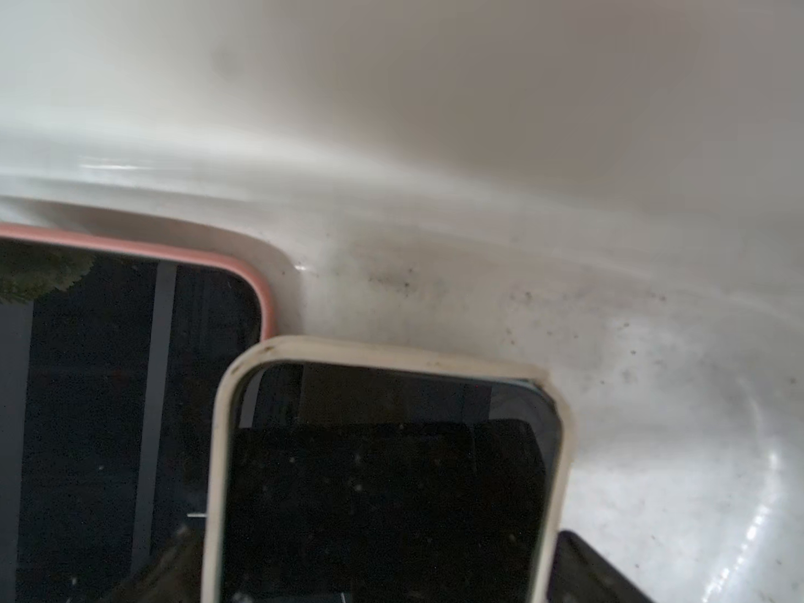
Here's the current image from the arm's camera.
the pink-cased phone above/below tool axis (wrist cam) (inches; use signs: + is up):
+2.7
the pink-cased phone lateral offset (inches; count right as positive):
-3.0
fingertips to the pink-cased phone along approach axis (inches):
0.8
